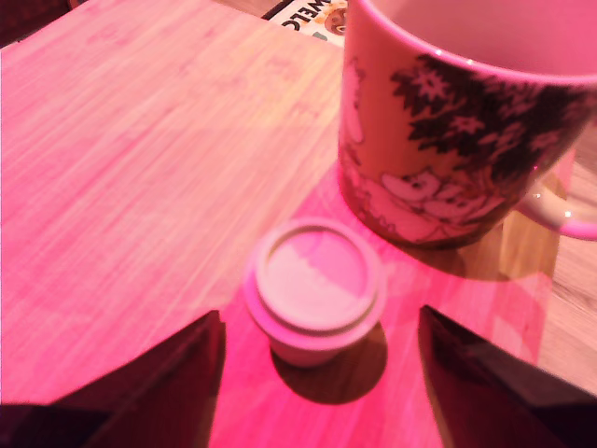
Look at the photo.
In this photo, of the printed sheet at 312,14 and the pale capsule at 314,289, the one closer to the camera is the pale capsule.
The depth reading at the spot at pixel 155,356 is 9.8 cm.
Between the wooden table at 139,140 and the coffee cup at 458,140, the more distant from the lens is the wooden table.
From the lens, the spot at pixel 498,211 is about 13.9 cm away.
